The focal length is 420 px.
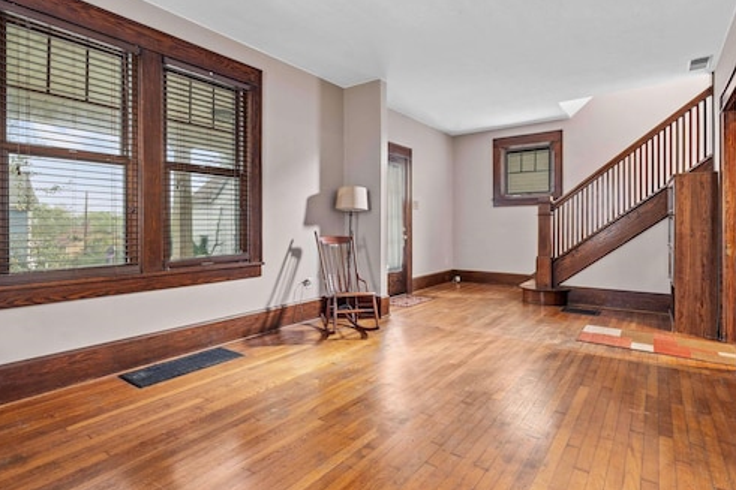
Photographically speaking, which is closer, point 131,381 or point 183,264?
point 131,381

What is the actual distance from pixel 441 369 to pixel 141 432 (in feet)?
6.65

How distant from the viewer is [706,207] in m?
4.04

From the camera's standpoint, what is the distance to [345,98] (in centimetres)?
512

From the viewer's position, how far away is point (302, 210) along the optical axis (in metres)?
4.61

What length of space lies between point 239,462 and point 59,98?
2596mm

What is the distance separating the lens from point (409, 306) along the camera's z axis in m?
5.70

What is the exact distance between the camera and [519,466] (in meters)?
1.94

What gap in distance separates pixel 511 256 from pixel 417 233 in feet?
5.93

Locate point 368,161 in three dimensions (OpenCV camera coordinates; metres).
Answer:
(-0.01, -0.99, 4.97)

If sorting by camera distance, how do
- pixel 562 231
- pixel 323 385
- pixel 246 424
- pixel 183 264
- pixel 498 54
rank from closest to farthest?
1. pixel 246 424
2. pixel 323 385
3. pixel 183 264
4. pixel 498 54
5. pixel 562 231

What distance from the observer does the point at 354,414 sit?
2.45 meters

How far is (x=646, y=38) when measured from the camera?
4007 mm

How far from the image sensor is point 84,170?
2.90 metres

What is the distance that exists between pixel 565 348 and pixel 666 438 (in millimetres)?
1593

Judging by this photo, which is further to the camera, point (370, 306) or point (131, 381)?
point (370, 306)

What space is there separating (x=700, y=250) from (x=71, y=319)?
5307 mm

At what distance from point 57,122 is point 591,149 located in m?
6.84

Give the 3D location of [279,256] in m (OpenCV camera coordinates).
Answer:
(-0.93, 0.12, 4.37)

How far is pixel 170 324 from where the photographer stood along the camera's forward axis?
11.2ft

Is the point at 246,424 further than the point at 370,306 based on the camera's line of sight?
No

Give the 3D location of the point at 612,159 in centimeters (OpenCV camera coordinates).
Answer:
(341, -120, 604)

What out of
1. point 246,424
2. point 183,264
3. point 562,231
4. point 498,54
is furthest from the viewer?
point 562,231
